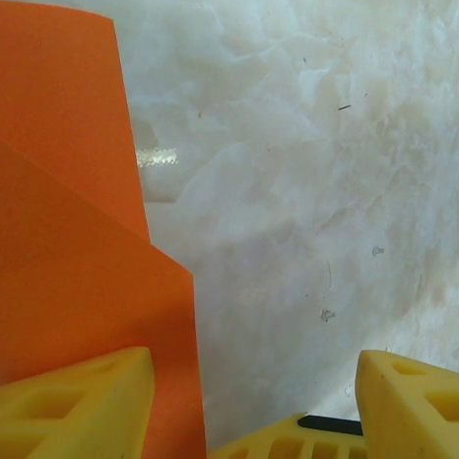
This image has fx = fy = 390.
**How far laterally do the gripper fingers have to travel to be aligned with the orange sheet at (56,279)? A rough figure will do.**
Left by 4 centimeters.

